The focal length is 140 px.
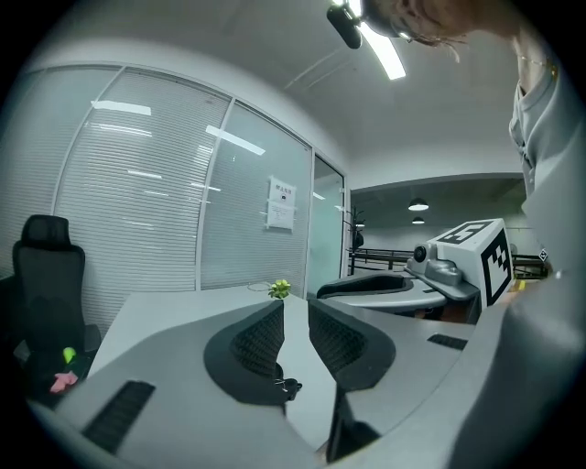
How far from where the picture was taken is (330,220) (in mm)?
1950

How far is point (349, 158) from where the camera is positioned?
2.337m

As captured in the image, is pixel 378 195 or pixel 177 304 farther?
pixel 378 195

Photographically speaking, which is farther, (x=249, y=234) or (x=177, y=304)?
(x=249, y=234)

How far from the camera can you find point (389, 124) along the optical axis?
179.5 cm

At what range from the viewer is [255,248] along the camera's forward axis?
3.629 feet

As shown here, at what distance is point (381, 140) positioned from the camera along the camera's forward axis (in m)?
1.935

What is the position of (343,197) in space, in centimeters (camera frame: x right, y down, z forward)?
(83.6, -61.9, 222.0)

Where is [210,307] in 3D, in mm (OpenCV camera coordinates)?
(-440, 385, 607)

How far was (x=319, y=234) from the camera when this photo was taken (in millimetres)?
1754

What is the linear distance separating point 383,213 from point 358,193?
1.466 metres

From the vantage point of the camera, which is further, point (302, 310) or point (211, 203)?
point (211, 203)

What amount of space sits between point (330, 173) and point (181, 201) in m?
1.904

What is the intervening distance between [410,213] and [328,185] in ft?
9.095

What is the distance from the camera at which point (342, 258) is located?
2.165m

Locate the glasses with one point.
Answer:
(288,386)

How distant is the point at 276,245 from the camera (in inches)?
49.56

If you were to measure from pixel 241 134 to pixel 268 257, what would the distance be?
110.4 cm
